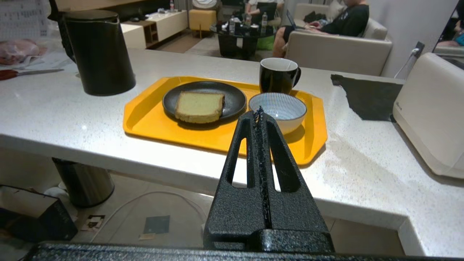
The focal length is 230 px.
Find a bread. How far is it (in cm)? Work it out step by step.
Position in the image: (198, 106)
Edges: (176, 106), (222, 109)
Size in pixels = √((222 − 176)² + (109 − 106)²) = 46 px
True size ≈ 10.2 cm
Depth = focal length × true size ÷ size in pixels = 230 × 10.2 ÷ 46 = 51.0 cm
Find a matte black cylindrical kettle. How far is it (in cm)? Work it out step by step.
Position in the image: (94, 30)
Edges: (74, 57), (125, 44)
Size in pixels = √((125 − 74)² + (57 − 44)²) = 53 px
True size ≈ 12.5 cm
Depth = focal length × true size ÷ size in pixels = 230 × 12.5 ÷ 53 = 54.2 cm
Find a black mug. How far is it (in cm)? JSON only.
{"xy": [279, 70], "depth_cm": 57.3}
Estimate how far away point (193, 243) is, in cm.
118.9
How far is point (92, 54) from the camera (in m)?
0.557
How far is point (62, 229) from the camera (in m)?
1.100
